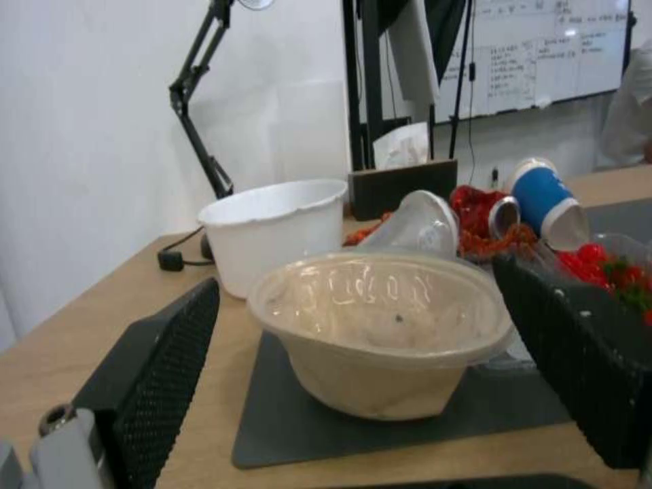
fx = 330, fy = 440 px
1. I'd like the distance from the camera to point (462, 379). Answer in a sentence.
Point (462, 379) lies at roughly 10.5 inches from the camera.
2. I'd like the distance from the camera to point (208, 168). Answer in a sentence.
Point (208, 168) lies at roughly 26.0 inches from the camera.
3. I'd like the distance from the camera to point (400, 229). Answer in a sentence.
Point (400, 229) lies at roughly 14.9 inches from the camera.
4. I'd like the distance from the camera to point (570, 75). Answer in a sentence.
Point (570, 75) lies at roughly 95.5 inches from the camera.
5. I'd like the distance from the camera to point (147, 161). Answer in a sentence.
Point (147, 161) lies at roughly 30.6 inches from the camera.
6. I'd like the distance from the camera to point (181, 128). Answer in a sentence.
Point (181, 128) lies at roughly 30.2 inches from the camera.
